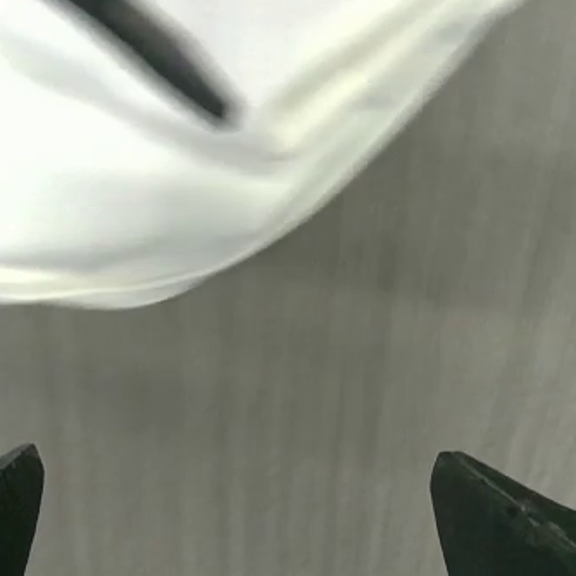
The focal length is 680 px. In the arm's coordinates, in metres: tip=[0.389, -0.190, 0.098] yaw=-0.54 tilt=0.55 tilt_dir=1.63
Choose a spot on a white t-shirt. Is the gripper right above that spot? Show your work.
White t-shirt: at (102, 149)
Going straight down, the gripper lands at: (326, 337)
Error right in the picture ~ -0.071 m
Error up in the picture ~ 0.056 m
Picture right, in the arm's axes = (cos(yaw), sin(yaw)) = (cos(-0.54), sin(-0.54)) = (0.858, -0.514)
Picture up, in the arm's axes = (-sin(yaw), cos(yaw)) = (0.514, 0.858)
Move = error right * picture right + error up * picture up = -0.071 * (0.858, -0.514) + 0.056 * (0.514, 0.858) = (-0.032, 0.085) m
Goal = tip + move = (0.389, -0.190) + (-0.032, 0.085) = (0.357, -0.105) m
Length of the move = sqrt((-0.032)**2 + 0.085**2) = 0.091 m
Lined up (within 0.02 m)? 0.091 >= 0.02, so no
